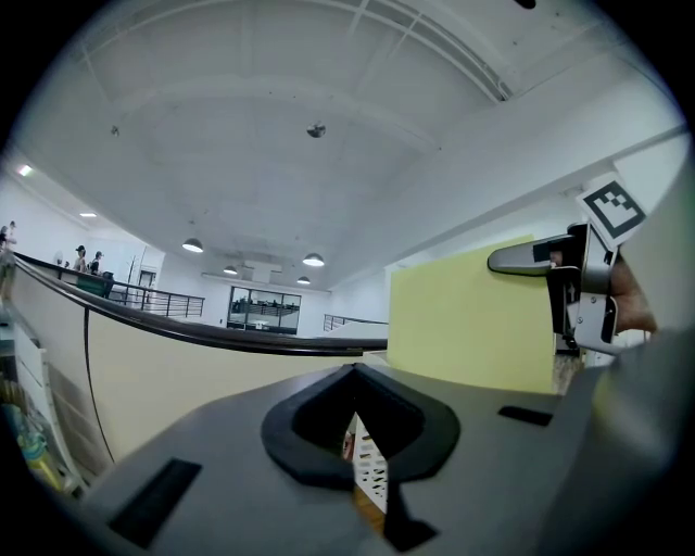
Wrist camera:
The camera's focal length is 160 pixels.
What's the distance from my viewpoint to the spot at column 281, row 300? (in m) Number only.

6.27

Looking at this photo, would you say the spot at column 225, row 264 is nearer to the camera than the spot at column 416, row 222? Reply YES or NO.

NO

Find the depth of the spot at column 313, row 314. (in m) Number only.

6.54

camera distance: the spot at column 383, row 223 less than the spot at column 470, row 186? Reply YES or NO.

NO

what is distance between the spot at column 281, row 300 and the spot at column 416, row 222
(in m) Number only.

5.71

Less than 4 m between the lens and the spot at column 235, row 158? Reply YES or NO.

YES

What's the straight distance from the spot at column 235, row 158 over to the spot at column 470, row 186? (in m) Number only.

3.57

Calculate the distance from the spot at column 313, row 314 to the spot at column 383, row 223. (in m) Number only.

4.77

